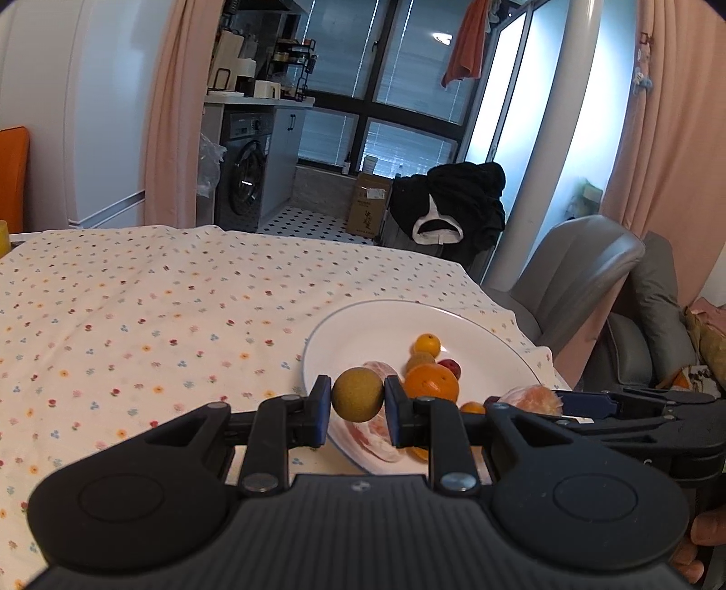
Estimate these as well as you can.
Input: Does point (522, 316) fall at a range of less than 2300 millimetres from the camera? True or false?
Output: True.
Input: Estimate the camera's range to point (206, 190).
Output: Approximately 1327 millimetres.
Input: How far does point (444, 238) sit from point (260, 296)?
Output: Approximately 924 millimetres.
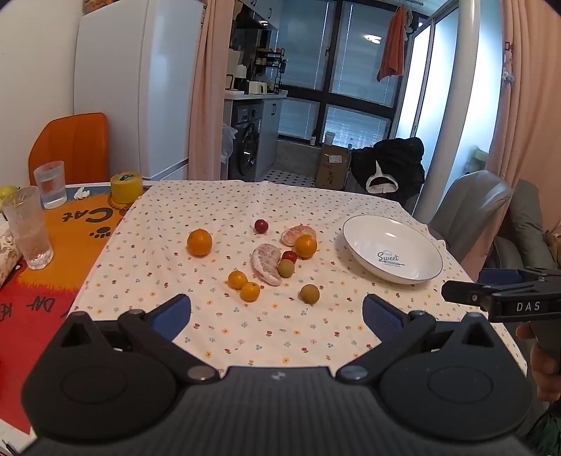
Input: Does point (341, 134) fall at a range of less than 5100 millimetres from the camera? True or false?
Output: True.
Input: Estimate the camera's range to point (289, 365).
Output: Approximately 264 millimetres.
Input: How far does point (341, 134) sit from point (256, 17)?
Output: Approximately 1629 millimetres.
